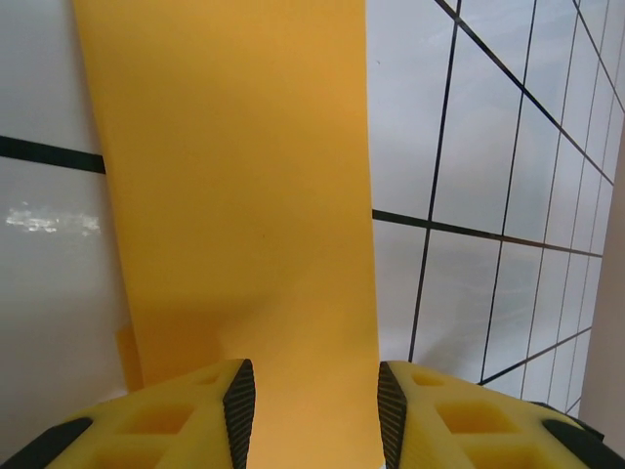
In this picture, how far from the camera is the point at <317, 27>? Approximately 122 mm.
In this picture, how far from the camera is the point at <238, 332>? Approximately 113 mm.
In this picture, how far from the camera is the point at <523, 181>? Approximately 276 mm.
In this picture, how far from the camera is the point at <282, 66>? Approximately 115 mm.
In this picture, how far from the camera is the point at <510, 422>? Approximately 63 mm.
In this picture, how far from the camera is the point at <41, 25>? Approximately 75 mm.
